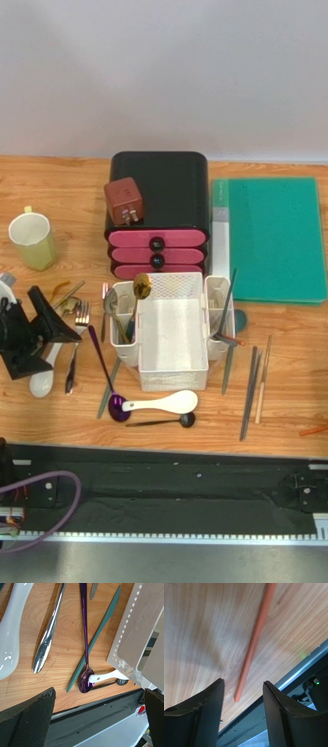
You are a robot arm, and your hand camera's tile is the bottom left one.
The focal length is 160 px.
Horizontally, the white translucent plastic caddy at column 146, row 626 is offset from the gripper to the right.
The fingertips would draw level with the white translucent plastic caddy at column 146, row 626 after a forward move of 9 centimetres.
